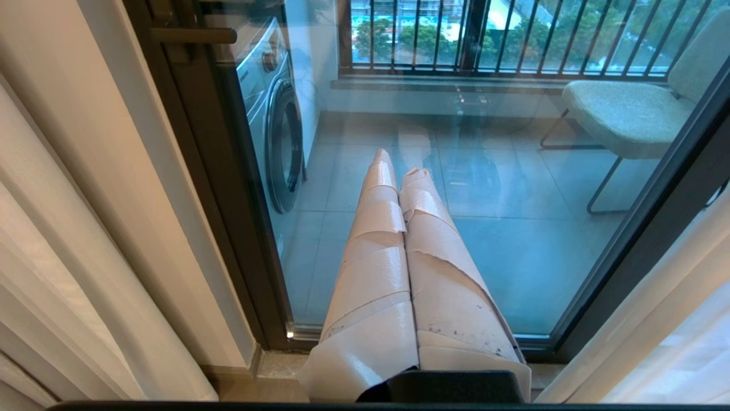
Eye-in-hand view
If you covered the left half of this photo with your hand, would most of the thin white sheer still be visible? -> no
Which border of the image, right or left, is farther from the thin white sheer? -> right
